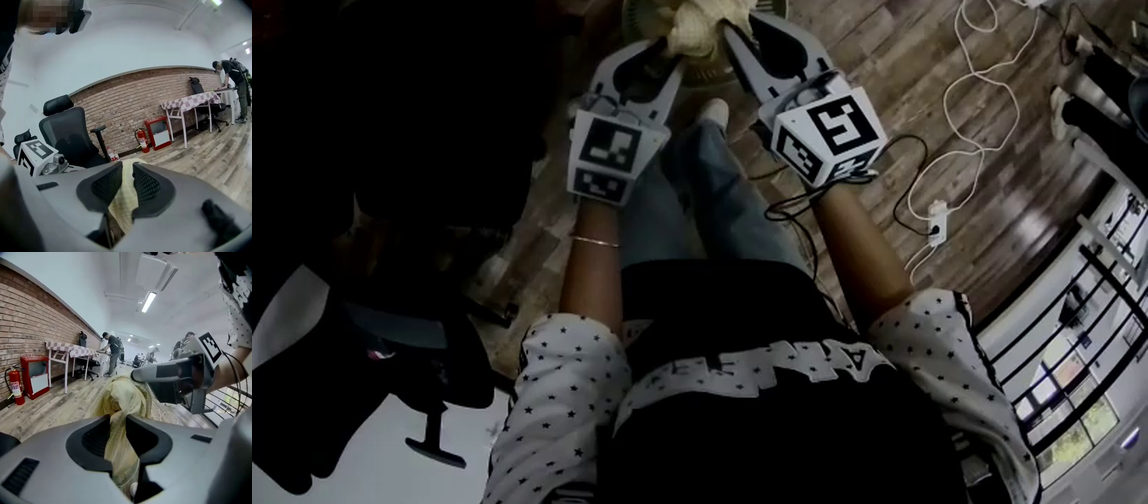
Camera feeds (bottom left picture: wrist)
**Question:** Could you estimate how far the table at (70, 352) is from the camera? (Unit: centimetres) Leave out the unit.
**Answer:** 74.4

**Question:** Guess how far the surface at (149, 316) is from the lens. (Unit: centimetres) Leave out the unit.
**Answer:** 320.5

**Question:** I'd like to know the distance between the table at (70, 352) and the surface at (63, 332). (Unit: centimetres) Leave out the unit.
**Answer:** 83.0

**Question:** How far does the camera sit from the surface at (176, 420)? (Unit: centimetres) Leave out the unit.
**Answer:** 118.0

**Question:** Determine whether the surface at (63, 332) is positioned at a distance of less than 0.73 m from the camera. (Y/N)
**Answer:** N

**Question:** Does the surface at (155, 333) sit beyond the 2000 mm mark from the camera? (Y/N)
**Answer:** Y

